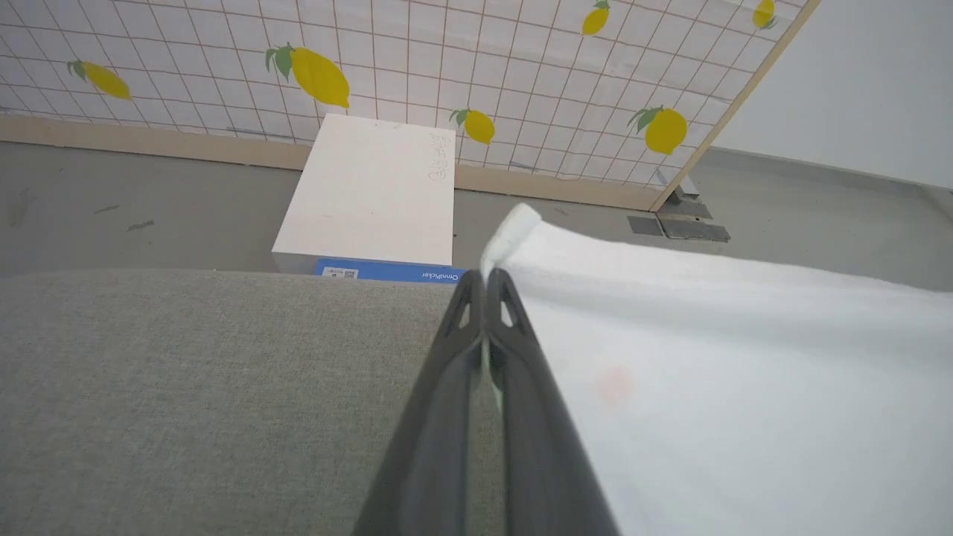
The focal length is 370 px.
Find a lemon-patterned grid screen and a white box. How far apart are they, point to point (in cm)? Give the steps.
Lemon-patterned grid screen: at (447, 59), depth ≈ 55.4 cm
White box: at (371, 193), depth ≈ 53.7 cm
Offset across the image ≈ 23.4 cm
Depth offset = 55.4 - 53.7 = 1.7 cm
Total distance = √(offset across the image² + depth offset²) = √(23.4² + 1.7²) = 23.5 cm
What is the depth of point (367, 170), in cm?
56.3
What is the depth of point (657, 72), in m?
0.575
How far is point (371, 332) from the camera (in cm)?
19.0
